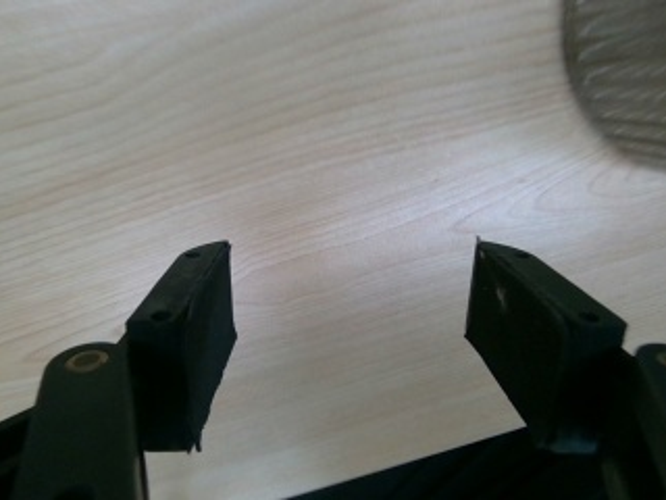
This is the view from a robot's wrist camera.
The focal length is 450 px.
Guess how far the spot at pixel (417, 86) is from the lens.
22.1 centimetres.
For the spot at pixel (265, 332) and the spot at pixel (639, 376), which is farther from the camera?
The spot at pixel (265, 332).
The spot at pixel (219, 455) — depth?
26.7 centimetres.
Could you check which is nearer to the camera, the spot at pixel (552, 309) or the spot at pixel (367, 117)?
The spot at pixel (552, 309).
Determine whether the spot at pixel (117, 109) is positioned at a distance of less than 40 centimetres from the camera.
Yes.
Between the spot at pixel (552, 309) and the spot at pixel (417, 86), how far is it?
17.0 centimetres.
